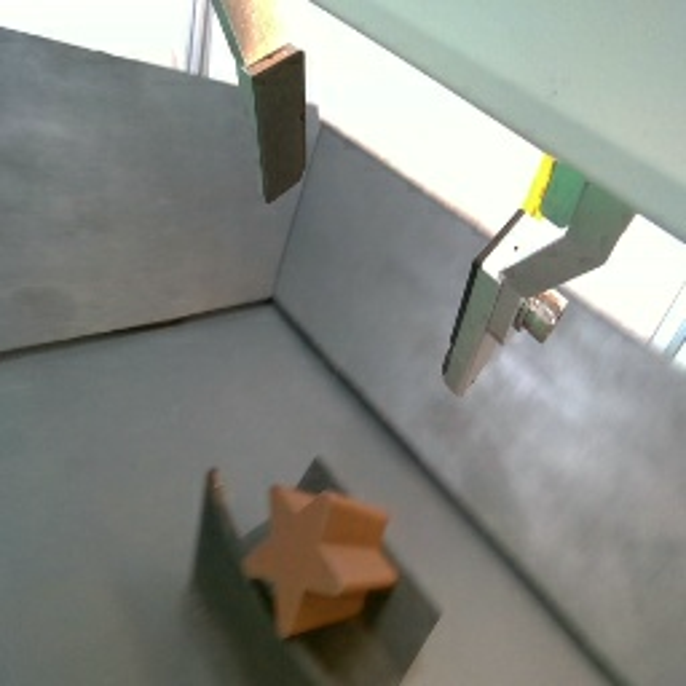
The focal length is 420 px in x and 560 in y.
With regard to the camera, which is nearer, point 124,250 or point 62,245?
point 62,245

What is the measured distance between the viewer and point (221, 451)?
34.7cm

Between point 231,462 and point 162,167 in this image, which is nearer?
point 231,462

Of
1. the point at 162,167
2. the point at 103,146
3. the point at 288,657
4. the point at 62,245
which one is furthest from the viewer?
the point at 162,167

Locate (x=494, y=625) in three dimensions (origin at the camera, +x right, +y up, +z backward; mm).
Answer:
(122, -161, -318)

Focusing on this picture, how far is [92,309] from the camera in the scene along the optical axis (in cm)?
37.9

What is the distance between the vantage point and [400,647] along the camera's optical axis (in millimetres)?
266

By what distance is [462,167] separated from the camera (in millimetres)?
553

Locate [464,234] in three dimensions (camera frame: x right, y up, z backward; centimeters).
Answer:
(14.8, 9.5, -47.8)

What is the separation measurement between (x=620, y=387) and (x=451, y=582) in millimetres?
209

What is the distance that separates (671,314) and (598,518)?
8.14 inches

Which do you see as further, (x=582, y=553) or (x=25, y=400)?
(x=582, y=553)

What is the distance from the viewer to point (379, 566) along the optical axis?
10.20 inches

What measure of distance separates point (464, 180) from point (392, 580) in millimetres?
419

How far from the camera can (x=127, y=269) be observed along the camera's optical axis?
0.403 meters

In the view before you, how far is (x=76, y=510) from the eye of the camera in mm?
274

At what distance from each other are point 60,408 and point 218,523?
0.180 meters

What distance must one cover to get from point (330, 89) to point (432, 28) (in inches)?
26.72

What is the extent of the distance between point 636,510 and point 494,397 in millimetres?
131

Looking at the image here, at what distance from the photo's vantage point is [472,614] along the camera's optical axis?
1.045 ft

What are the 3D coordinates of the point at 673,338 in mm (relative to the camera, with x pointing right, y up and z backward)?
(353, 5, -432)

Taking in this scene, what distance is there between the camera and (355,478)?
0.376 metres

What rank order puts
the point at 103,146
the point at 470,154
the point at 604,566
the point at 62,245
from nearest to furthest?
the point at 604,566
the point at 62,245
the point at 103,146
the point at 470,154
